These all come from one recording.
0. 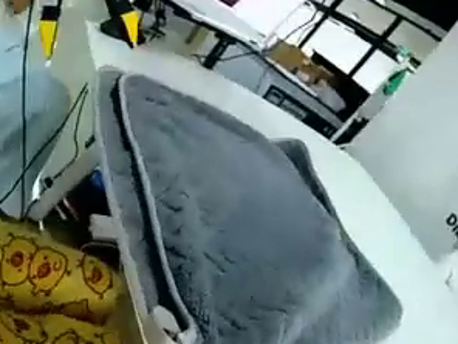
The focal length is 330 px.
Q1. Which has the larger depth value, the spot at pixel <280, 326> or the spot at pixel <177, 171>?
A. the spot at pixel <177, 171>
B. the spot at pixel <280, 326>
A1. A. the spot at pixel <177, 171>

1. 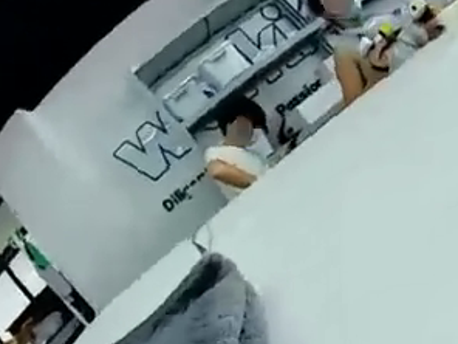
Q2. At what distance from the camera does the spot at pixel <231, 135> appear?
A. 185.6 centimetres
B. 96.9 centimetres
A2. A. 185.6 centimetres

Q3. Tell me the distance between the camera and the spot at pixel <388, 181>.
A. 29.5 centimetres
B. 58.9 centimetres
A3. A. 29.5 centimetres

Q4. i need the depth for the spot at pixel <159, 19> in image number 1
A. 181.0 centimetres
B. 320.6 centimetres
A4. B. 320.6 centimetres

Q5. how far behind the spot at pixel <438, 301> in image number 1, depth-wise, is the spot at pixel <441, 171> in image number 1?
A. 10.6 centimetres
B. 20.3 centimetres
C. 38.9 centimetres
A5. A. 10.6 centimetres

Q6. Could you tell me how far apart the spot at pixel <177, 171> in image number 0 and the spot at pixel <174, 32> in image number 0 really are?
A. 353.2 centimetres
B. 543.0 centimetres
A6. B. 543.0 centimetres

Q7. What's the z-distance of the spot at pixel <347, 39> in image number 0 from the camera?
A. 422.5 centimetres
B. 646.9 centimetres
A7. A. 422.5 centimetres

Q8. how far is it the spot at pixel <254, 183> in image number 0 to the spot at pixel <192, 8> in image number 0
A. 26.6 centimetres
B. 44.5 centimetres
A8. B. 44.5 centimetres

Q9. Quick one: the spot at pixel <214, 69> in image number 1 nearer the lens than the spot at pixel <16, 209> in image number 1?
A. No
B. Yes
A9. B. Yes

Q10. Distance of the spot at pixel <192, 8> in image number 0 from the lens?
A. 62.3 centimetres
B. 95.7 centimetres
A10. A. 62.3 centimetres

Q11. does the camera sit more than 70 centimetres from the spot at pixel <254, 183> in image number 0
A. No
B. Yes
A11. A. No

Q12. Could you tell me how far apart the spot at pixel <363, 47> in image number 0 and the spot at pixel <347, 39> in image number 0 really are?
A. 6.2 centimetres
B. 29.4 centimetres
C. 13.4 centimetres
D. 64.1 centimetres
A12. B. 29.4 centimetres

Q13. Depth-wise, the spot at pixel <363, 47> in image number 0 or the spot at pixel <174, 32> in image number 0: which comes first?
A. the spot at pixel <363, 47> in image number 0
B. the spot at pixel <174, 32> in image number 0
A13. A. the spot at pixel <363, 47> in image number 0

